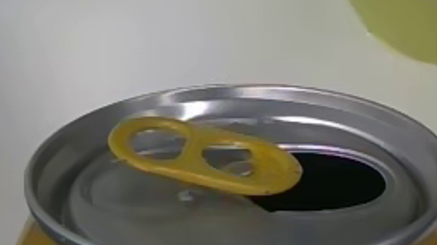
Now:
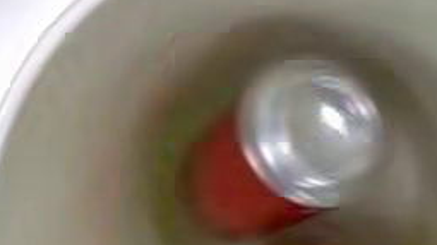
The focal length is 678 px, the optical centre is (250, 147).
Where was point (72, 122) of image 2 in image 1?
out of view
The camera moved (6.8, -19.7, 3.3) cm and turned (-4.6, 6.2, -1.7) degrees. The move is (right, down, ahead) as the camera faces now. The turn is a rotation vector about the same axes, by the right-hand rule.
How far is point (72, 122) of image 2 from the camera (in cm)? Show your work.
Same point in image 1: out of view, so can't triangulate
Depth by eye: about 25.2 cm
